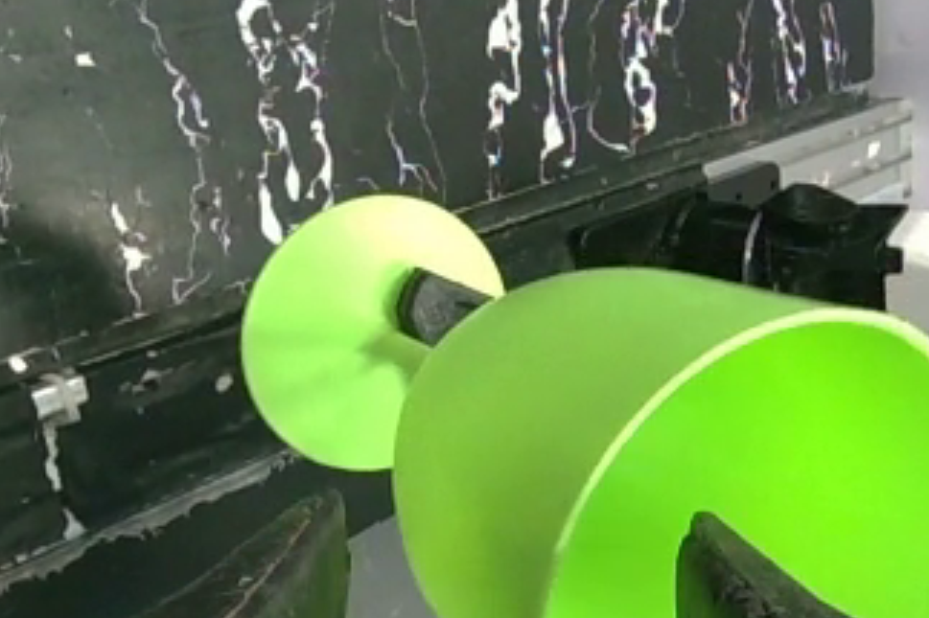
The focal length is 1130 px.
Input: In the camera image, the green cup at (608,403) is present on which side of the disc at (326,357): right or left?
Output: Right.
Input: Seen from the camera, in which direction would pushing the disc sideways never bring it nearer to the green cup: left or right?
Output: Left.
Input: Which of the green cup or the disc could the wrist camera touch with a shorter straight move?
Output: The green cup.
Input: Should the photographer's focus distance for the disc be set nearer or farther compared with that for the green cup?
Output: Farther.
